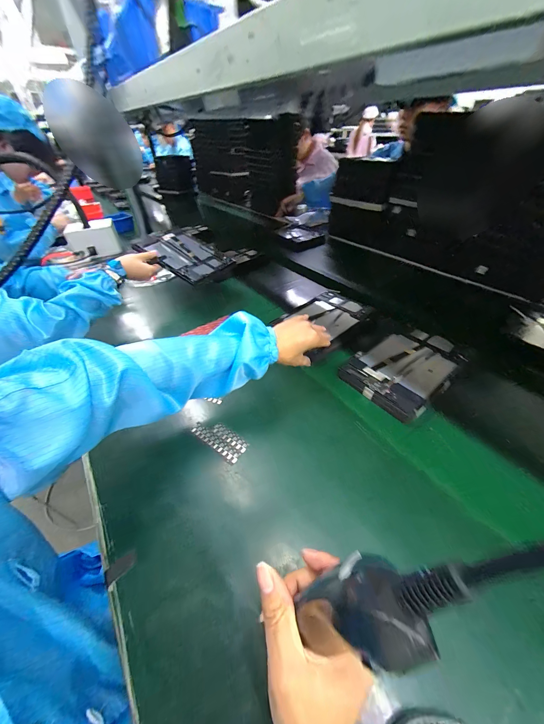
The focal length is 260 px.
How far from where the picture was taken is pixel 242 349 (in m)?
0.362

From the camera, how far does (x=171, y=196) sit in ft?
6.281

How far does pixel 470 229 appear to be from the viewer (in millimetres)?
751

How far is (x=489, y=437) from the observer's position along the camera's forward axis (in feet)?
1.641

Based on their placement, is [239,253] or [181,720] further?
[239,253]

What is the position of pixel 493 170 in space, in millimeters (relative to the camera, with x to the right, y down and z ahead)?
(587, -508, 678)

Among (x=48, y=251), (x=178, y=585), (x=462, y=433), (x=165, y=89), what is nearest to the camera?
(x=178, y=585)

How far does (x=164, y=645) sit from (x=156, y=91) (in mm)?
849

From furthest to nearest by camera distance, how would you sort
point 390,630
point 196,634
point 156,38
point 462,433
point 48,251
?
1. point 48,251
2. point 156,38
3. point 462,433
4. point 196,634
5. point 390,630

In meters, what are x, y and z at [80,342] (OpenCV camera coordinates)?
(-0.213, -0.022, 0.285)

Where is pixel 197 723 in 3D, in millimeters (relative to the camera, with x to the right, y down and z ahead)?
(-66, 319, 225)

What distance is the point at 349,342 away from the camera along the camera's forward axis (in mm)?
569

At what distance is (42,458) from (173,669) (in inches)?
9.36

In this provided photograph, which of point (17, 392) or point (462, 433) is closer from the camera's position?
point (17, 392)

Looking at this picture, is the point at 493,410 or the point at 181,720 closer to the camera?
the point at 181,720

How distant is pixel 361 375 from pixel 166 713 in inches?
18.06

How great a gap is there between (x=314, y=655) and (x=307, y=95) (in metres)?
0.654

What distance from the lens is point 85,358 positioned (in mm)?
289

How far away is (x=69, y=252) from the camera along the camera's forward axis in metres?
0.955

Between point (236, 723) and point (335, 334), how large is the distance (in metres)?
0.533

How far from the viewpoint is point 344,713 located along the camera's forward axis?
0.154m

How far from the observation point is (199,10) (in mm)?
648

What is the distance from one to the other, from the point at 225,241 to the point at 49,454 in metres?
1.618
